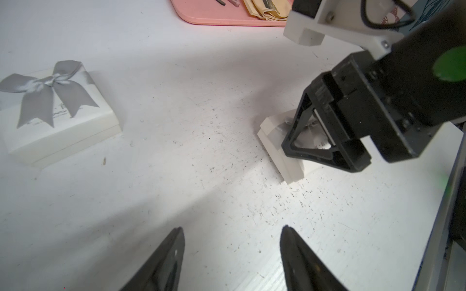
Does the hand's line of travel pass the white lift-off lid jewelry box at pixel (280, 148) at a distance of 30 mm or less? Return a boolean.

False

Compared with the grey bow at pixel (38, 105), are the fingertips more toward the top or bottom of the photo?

The fingertips are nearer the bottom of the photo than the grey bow at pixel (38, 105).

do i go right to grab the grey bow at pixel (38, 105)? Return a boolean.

False

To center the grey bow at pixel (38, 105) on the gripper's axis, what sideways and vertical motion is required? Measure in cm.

Move 16.2 cm to the left and 5.2 cm up.

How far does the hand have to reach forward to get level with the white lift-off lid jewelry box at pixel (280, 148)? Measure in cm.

About 10.5 cm along the axis.

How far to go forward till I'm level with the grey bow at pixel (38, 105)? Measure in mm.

Approx. 73 mm.

